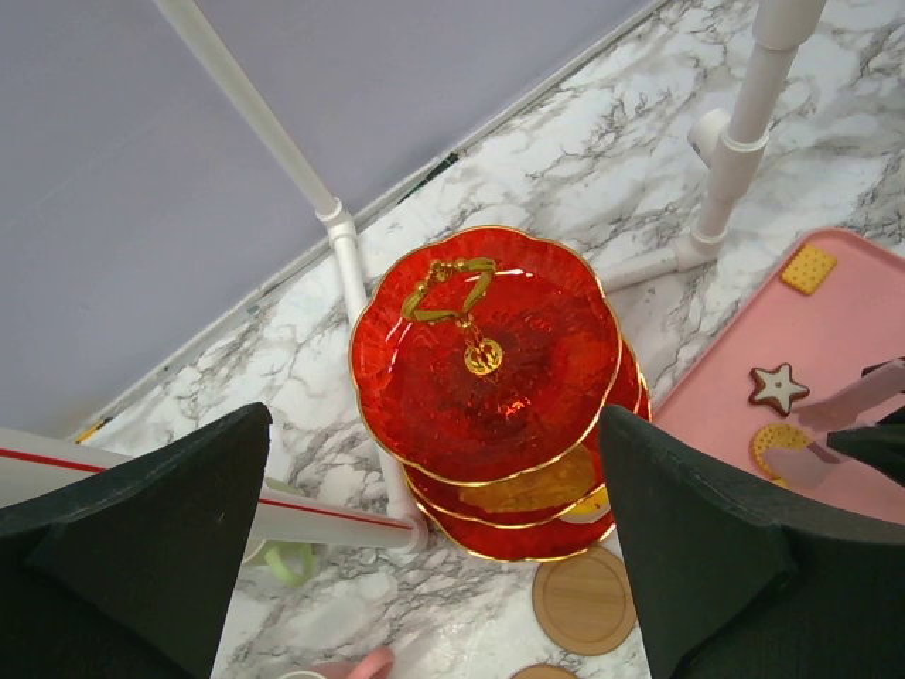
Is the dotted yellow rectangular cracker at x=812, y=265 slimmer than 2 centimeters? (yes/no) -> no
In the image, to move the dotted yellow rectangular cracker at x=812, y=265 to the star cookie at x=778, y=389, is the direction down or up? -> down
